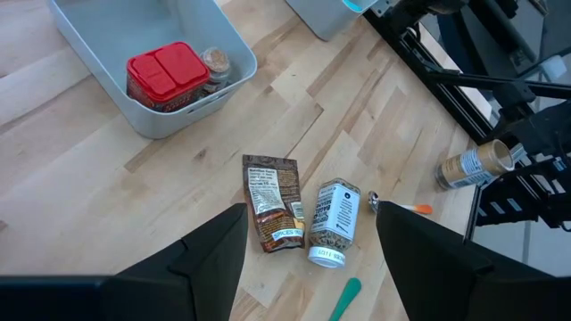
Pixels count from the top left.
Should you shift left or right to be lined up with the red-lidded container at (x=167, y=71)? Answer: left
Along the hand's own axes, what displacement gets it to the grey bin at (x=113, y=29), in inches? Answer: left 8.5 in, up 3.5 in, forward 10.7 in
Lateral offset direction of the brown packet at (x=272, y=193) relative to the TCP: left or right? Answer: left
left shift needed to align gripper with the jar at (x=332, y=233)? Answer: no
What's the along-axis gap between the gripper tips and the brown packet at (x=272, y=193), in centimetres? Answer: 23.1 cm
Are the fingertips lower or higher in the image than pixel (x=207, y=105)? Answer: lower
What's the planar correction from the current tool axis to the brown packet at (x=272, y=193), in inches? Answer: left 1.2 in, down 4.1 in
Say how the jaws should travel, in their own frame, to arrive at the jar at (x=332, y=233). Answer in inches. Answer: right 1.7 in, down 5.6 in, forward 7.9 in
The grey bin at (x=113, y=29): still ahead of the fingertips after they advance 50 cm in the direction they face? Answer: no
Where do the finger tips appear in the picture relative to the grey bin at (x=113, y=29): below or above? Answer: below
